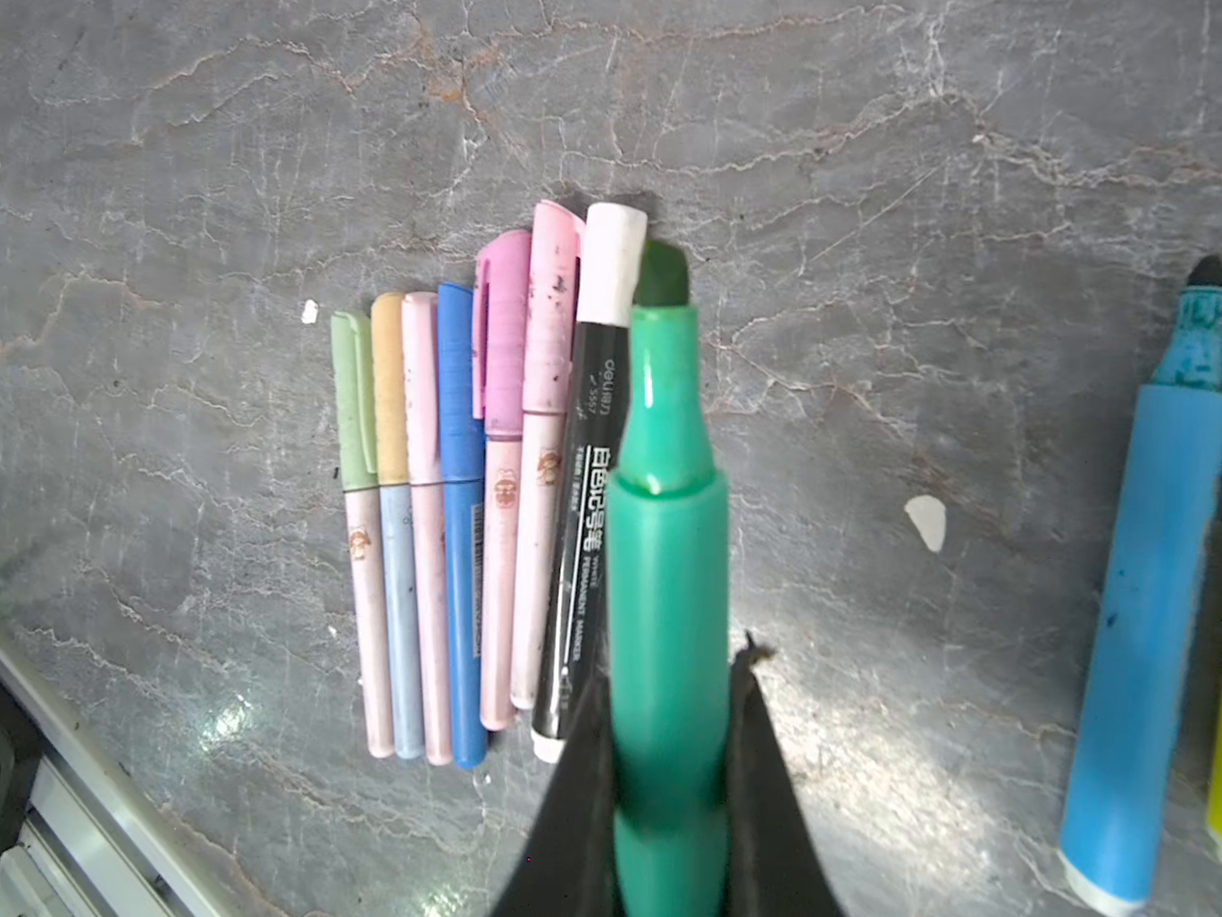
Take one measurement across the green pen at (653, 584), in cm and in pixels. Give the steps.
Actual span ≈ 1.4 cm
Opposite edges: (608, 585), (727, 583)
Span in pixels = √((727 − 608)² + (585 − 583)²) = 119 px
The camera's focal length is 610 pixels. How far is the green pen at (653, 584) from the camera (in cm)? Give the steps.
Distance from the camera = focal length × actual span ÷ span in pixels = 610 × 1.4 ÷ 119 = 7.2 cm
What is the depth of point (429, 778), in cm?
19.6
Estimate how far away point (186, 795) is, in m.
0.240
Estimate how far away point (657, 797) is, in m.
0.069
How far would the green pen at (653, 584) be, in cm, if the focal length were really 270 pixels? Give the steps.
Distance from the camera = focal length × actual span ÷ span in pixels = 270 × 1.4 ÷ 119 = 3.2 cm
